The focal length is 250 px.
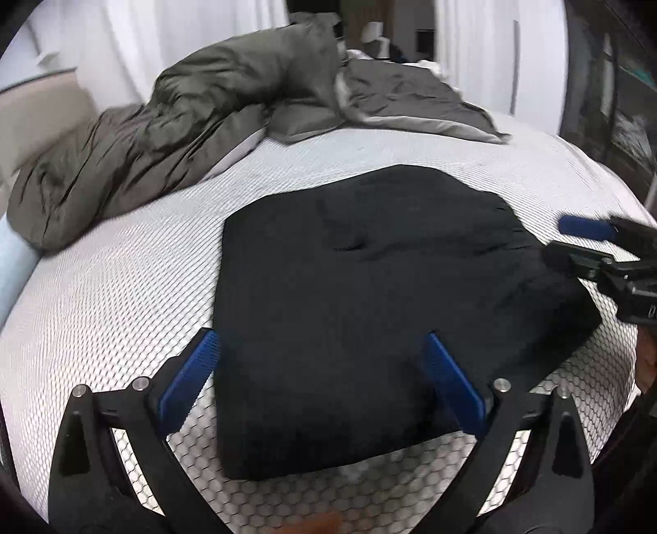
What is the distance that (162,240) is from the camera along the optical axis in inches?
12.99

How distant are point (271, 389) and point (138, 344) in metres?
0.17

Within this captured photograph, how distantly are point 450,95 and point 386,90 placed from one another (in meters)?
0.29

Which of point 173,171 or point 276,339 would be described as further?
point 173,171

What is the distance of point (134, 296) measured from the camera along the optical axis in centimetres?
25.0

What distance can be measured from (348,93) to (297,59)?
18.6 cm

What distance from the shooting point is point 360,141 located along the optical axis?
0.53 meters

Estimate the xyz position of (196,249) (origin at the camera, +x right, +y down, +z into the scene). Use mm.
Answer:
(-163, -21, 304)

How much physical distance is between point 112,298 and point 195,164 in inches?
12.88

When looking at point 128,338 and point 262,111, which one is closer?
point 128,338

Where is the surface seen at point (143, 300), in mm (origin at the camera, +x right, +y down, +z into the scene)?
(-210, 42, 244)

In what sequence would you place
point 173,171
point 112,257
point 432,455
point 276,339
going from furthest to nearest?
point 173,171, point 112,257, point 276,339, point 432,455

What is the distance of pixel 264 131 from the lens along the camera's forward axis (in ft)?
1.87

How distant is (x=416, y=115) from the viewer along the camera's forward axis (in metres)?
0.55

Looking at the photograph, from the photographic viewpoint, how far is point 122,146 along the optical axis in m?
0.39

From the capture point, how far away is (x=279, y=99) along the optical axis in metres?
0.60

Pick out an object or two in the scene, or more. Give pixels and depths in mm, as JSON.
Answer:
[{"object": "honeycomb-patterned mattress", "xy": [123, 296], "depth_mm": 252}]

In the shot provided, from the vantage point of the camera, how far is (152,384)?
0.07m
